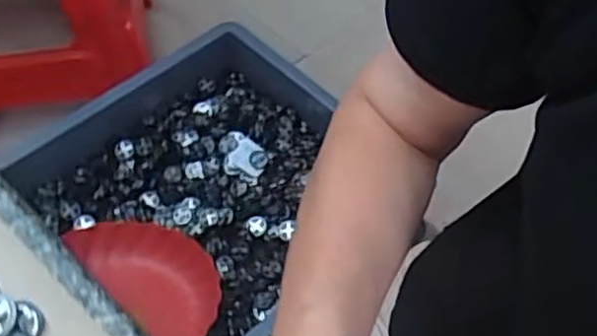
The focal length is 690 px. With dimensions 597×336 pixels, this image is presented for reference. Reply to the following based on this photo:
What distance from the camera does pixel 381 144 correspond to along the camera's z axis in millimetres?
371

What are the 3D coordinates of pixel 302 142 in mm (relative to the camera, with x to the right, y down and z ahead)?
(7, -36, 978)

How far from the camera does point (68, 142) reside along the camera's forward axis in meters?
0.949

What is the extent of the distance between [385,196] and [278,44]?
1376 mm

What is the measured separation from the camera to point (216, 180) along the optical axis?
95.7 centimetres

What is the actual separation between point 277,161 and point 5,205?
1.764 ft

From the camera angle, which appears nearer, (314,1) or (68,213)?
(68,213)

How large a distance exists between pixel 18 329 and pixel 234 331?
1.557ft

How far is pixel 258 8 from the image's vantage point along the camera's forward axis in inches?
67.28

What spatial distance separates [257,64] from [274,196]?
22.6cm

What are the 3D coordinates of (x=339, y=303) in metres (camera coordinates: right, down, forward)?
(0.019, 0.062, 0.311)

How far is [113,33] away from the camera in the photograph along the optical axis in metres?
1.276

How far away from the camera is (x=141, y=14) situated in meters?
1.504

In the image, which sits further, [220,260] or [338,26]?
[338,26]

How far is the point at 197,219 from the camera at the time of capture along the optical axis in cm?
93.9

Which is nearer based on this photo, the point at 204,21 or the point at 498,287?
the point at 498,287

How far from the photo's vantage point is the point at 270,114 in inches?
39.38

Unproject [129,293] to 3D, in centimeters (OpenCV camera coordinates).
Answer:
(-21.1, 15.8, 88.7)

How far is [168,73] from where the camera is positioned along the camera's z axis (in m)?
1.002

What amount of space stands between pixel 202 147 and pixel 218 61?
13.8cm

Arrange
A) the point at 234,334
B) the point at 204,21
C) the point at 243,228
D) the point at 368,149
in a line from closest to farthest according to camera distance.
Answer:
the point at 368,149 < the point at 234,334 < the point at 243,228 < the point at 204,21

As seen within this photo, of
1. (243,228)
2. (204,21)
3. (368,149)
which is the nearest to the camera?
(368,149)

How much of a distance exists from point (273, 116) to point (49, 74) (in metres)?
0.457
